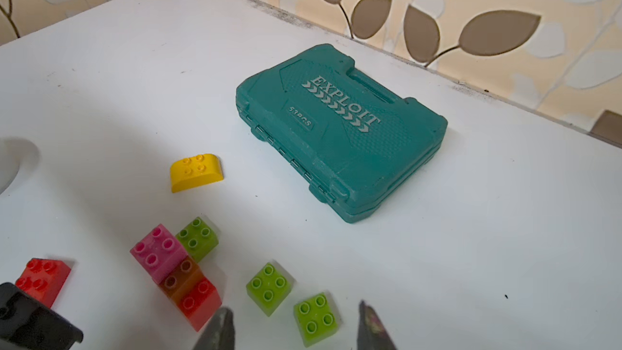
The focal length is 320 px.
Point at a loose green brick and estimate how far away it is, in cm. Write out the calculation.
Location: (269, 286)
Edge pixels: (256, 275), (281, 301)
Size in pixels = √((281 - 256)² + (301 - 275)²) = 36 px
True size ≈ 3.4 cm
Depth = focal length · true size / size in pixels = 320 · 3.4 / 36 = 30.2 cm
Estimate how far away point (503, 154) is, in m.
0.461
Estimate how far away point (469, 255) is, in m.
0.360
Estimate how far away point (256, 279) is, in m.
0.319
